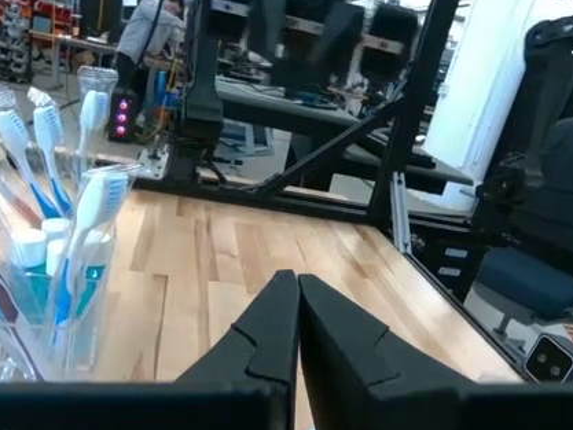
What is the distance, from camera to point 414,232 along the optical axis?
0.703m

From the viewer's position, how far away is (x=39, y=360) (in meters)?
0.231

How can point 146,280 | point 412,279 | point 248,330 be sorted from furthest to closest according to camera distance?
point 412,279, point 146,280, point 248,330

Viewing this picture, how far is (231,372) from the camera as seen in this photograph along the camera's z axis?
6.0 cm

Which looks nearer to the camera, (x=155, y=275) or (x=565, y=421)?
(x=565, y=421)

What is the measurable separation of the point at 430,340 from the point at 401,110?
352mm

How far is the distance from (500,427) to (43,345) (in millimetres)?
248

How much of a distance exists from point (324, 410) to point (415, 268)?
1.734 feet

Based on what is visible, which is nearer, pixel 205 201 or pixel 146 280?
pixel 146 280

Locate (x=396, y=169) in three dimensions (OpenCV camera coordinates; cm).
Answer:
(16.4, -6.8, 68.2)

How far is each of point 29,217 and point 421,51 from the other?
21.40 inches

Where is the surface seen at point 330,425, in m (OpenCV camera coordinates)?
(0.007, 0.036, 0.076)

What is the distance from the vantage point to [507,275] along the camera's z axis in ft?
4.145

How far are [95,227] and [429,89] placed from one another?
571mm

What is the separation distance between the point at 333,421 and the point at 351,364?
0.016 meters

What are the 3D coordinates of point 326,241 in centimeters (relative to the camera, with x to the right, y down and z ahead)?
(5.1, 3.4, 59.4)

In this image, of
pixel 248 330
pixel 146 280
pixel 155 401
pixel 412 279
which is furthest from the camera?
pixel 412 279

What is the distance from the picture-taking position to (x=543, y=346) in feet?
1.362

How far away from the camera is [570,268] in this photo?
51.70 inches

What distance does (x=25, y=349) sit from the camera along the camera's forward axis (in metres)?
0.221

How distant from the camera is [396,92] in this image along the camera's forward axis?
2.148 feet

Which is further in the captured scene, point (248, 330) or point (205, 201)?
point (205, 201)

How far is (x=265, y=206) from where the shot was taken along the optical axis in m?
0.654
